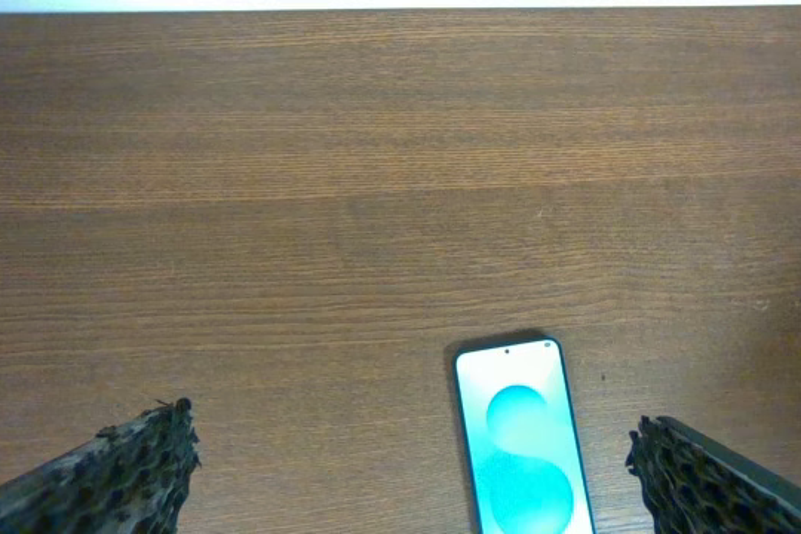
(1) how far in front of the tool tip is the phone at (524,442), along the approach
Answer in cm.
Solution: 16.6 cm along the approach axis.
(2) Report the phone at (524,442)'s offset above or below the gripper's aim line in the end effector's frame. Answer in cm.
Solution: Go 17.3 cm down.
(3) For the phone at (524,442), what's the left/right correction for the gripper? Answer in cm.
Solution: Approximately 6.7 cm to the right.
